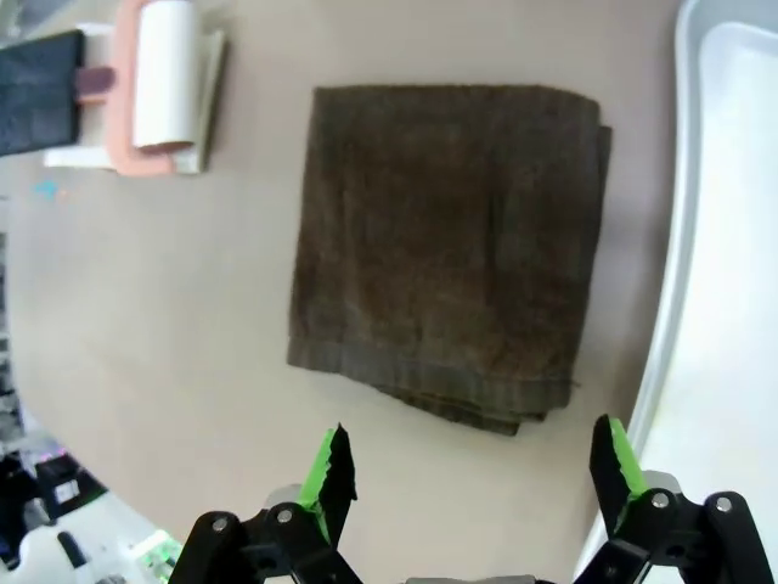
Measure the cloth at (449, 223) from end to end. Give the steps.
Actual size: about 16.9 cm
Edge pixels: (427, 412), (466, 85)
Size in the image = sqrt((466 - 427)^2 + (412 - 85)^2) = 329 px
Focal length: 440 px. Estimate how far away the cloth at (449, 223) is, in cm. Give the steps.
Distance from the camera = focal length * actual size / size in the image = 440 * 16.9 / 329 = 22.6 cm
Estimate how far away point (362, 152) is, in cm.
22.4
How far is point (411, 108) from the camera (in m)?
0.21
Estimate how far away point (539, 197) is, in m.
0.19
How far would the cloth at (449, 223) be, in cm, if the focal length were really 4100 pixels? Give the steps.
Distance from the camera = focal length * actual size / size in the image = 4100 * 16.9 / 329 = 210.6 cm
